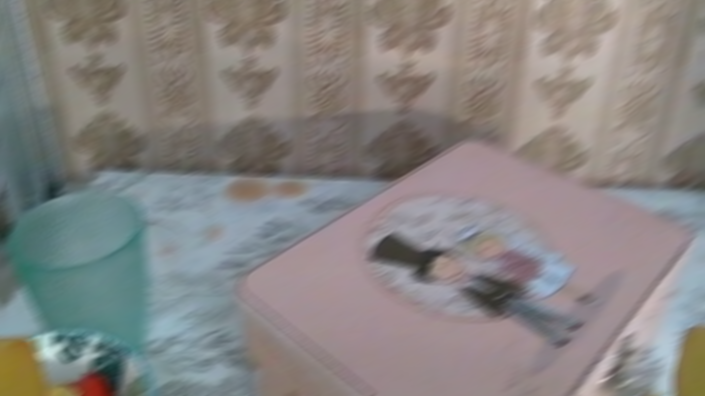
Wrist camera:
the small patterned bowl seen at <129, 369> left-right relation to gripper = left
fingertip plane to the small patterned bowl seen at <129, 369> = 18.5 centimetres
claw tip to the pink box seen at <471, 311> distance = 26.3 centimetres
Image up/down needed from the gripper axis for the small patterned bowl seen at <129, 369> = down
